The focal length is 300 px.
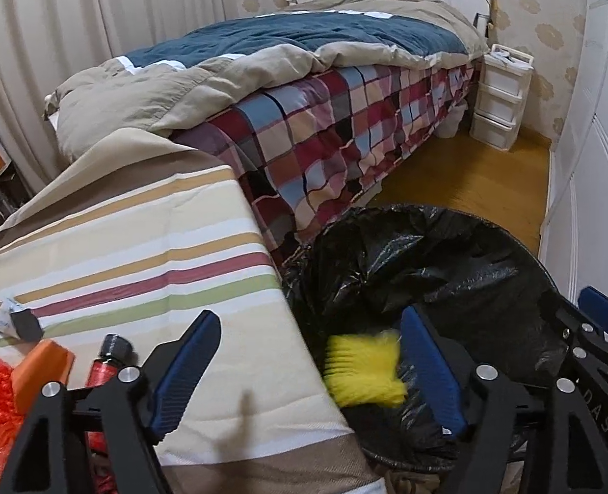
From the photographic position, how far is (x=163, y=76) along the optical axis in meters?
0.369

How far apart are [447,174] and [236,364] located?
4.523 feet

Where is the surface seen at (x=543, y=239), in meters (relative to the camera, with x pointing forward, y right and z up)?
(0.890, 0.920, 0.020)

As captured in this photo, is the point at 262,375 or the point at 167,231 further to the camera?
the point at 167,231

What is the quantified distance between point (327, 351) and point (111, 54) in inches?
77.45

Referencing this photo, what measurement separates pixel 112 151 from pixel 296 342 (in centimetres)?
26.3

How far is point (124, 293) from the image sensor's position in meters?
0.179

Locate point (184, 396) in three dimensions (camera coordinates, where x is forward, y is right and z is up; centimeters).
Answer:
(8.1, -3.8, -4.7)

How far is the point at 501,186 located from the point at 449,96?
49.0 cm

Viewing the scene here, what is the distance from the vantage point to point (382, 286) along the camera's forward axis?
1.053 ft

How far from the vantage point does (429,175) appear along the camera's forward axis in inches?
49.72

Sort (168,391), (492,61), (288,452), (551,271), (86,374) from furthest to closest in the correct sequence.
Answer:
(492,61) → (551,271) → (86,374) → (288,452) → (168,391)

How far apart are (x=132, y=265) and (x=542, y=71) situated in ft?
6.843

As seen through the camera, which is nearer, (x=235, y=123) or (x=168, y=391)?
(x=168, y=391)

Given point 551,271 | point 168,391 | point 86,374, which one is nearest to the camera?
point 168,391

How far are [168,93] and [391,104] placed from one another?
0.608m

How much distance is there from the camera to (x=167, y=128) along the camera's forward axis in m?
0.345

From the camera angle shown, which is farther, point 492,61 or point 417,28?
point 492,61

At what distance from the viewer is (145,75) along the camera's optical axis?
0.457 meters

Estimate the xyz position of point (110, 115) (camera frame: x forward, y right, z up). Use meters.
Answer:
(0.342, -0.284, 0.188)

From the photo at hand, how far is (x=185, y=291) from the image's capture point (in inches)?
6.99

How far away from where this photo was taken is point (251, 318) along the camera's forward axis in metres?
0.162

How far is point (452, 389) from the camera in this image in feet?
0.226
